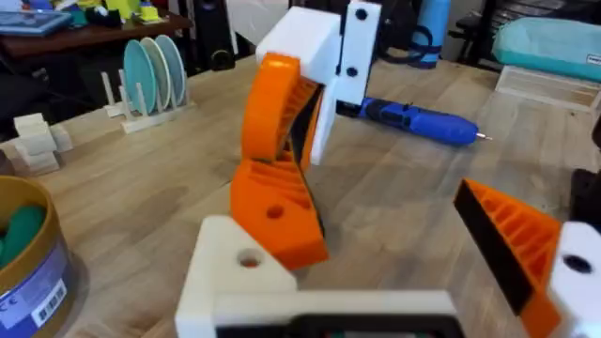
Can you tell me which is farther away, the surface at [329, 217] or the surface at [168, 74]? Answer: the surface at [168, 74]
distance from camera to the surface at [271, 75]? Use centimeters. Answer: approximately 17.7 cm
camera to the surface at [437, 275] longer than camera to the surface at [78, 153]? Answer: no
Which would the camera see as farther away: the surface at [216, 281] or the surface at [68, 107]? Answer: the surface at [68, 107]
